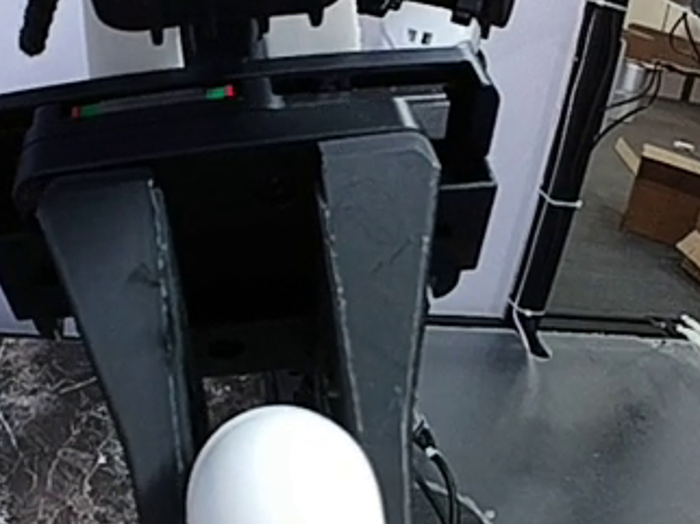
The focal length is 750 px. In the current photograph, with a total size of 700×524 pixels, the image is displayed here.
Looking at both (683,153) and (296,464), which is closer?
(296,464)

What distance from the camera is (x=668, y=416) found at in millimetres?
695

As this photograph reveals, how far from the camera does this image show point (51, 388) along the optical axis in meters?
0.57

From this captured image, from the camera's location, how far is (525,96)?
2.291 ft

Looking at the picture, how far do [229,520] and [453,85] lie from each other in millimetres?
93

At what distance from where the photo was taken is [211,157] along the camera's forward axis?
11.9 cm

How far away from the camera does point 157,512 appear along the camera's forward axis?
3.80 inches

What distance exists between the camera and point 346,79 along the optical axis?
0.450ft

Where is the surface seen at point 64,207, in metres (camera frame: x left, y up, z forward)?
(0.045, 0.009, 0.111)

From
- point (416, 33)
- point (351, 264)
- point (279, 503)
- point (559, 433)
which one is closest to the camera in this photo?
point (279, 503)

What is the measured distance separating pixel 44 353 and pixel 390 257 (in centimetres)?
57.9

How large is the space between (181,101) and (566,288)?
2.81 meters

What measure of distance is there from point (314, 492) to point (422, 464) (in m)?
0.49

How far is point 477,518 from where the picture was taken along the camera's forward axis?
523 mm

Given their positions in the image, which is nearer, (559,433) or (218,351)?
(218,351)

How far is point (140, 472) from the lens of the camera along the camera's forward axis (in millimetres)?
98

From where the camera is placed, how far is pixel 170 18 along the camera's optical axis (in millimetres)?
97

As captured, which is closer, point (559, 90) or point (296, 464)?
point (296, 464)

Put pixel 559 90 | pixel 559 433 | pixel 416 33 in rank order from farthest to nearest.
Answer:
pixel 559 90 → pixel 559 433 → pixel 416 33

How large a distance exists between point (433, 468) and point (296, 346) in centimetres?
42.7

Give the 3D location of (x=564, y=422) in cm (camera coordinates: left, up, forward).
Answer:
(-19.8, -14.4, 65.4)

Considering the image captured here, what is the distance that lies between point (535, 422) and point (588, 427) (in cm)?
5.4

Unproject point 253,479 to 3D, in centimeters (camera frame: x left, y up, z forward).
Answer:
(1.1, -2.5, 8.4)
